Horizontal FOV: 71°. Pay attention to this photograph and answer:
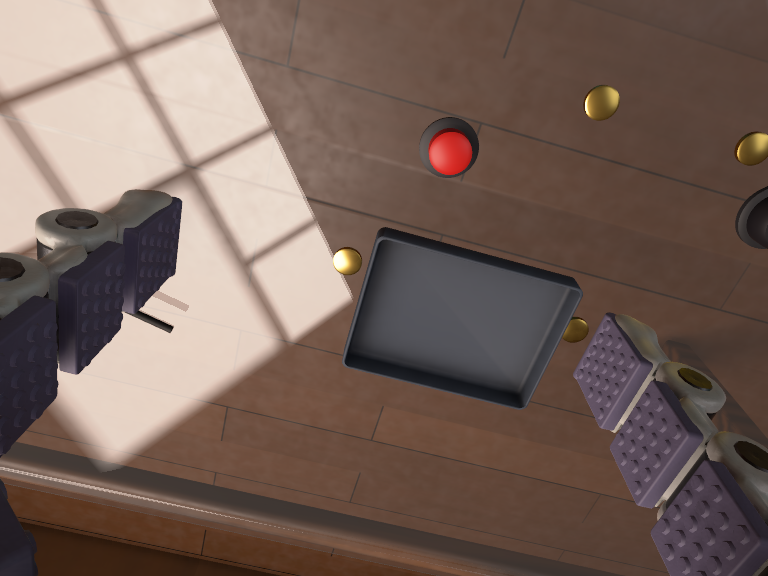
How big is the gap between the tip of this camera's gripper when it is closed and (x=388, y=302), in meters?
0.396

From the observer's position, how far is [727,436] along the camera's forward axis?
0.356 feet

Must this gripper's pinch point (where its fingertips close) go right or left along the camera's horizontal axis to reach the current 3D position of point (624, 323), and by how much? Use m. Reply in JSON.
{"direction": "right", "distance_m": 0.061}

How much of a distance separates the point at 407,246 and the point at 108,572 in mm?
1891

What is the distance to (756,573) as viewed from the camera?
3.74 inches

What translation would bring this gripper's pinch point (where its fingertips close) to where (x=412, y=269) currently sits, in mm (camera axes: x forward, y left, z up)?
(379, -26, 19)

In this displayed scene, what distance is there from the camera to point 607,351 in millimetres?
144

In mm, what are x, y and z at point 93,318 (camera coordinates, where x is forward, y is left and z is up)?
(107, 57, -6)

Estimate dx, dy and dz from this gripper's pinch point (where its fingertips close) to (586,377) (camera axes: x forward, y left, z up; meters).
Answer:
(0.000, -0.054, -0.024)

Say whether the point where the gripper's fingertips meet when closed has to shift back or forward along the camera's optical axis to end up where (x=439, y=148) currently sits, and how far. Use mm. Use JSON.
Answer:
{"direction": "forward", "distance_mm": 302}

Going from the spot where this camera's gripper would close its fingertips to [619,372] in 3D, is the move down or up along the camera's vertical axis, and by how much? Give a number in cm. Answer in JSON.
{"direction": "down", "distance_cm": 2.0}

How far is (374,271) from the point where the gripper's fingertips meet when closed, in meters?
0.382

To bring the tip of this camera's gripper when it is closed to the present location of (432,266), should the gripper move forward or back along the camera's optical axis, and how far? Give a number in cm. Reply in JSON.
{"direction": "forward", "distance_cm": 37.6}

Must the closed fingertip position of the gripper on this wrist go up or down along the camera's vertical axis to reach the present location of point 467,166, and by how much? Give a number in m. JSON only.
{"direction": "up", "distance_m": 0.108}

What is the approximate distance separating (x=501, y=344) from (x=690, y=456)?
0.458 m

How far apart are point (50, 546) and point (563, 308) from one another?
80.26 inches

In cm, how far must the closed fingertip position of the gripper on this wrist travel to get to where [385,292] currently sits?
39.1

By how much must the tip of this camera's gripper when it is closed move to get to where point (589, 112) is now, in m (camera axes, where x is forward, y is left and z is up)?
(0.303, -0.170, 0.147)

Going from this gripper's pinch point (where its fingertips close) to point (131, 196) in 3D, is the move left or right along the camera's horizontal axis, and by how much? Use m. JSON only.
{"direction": "left", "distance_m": 0.063}

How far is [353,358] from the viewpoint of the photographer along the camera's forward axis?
567 mm
